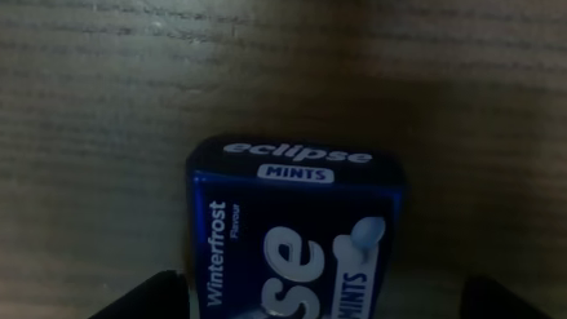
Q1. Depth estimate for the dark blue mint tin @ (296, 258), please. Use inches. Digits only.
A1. 3.0

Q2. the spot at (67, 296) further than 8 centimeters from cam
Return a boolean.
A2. true

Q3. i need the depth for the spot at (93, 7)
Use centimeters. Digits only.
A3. 8.7

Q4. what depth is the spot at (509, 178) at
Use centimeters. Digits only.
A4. 8.9

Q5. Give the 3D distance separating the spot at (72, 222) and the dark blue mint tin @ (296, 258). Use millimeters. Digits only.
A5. 57

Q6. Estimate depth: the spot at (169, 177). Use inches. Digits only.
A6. 3.8

